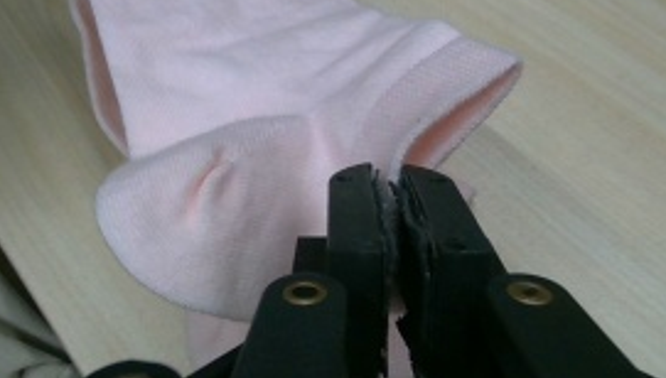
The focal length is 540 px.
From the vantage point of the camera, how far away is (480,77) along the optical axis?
11.2 centimetres

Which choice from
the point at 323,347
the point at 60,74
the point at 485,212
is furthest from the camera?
the point at 60,74

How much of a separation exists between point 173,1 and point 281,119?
6.8 centimetres

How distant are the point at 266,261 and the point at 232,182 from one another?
1.8 centimetres

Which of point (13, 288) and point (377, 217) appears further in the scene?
point (13, 288)

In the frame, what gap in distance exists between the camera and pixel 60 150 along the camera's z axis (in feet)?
0.66

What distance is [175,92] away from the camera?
0.13 meters

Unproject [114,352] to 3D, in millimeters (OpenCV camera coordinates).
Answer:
(-67, 50, 166)

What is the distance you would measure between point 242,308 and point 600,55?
0.540 feet

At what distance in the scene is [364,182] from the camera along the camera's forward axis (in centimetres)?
9.6

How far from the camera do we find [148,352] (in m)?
0.17

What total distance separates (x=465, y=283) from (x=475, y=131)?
122 mm

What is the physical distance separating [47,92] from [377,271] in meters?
0.19

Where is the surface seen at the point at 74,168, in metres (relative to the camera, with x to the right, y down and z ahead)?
(-0.094, -0.008, 0.196)

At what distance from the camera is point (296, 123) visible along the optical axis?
0.389 feet

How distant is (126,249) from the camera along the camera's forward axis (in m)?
0.10

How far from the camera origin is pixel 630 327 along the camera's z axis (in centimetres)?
15.5

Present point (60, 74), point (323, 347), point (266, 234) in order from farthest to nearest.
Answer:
1. point (60, 74)
2. point (266, 234)
3. point (323, 347)

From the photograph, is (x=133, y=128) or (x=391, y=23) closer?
(x=133, y=128)

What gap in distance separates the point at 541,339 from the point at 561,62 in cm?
16.1

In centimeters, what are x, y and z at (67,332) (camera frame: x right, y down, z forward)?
(-8.3, 4.5, 17.0)

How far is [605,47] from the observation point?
0.647 ft

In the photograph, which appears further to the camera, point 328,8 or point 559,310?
point 328,8
